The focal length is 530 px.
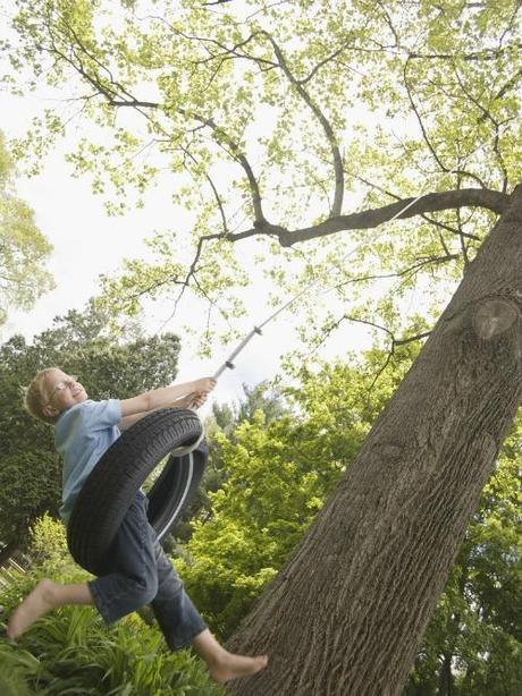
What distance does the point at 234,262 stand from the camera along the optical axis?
9.48 meters

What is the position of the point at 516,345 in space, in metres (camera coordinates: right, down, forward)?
(1.48, -0.02, 3.07)

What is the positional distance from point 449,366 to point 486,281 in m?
0.83

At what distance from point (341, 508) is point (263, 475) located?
9.17 m

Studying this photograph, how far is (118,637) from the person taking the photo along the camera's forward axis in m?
2.64

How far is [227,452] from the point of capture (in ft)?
42.9

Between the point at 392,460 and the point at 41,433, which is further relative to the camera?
the point at 41,433

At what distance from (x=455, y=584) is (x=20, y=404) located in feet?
61.8

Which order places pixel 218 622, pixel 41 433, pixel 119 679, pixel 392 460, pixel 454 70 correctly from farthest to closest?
pixel 41 433
pixel 218 622
pixel 454 70
pixel 392 460
pixel 119 679

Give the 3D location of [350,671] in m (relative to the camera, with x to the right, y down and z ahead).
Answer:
(0.36, 1.29, 2.12)

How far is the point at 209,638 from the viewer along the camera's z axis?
7.80 feet

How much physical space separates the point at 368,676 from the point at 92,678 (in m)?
1.16

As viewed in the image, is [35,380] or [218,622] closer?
[35,380]

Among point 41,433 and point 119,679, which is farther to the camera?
point 41,433

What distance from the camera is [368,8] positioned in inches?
272

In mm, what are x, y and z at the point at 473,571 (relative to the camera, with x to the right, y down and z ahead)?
(4265, 4492, 10672)

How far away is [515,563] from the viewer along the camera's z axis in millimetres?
10297

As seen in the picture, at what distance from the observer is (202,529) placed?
1334cm

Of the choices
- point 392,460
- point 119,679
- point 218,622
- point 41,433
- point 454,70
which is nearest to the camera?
point 119,679

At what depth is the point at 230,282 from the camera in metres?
9.54

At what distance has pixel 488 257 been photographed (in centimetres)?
372

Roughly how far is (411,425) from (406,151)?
7167 millimetres

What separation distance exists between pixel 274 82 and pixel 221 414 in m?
23.4
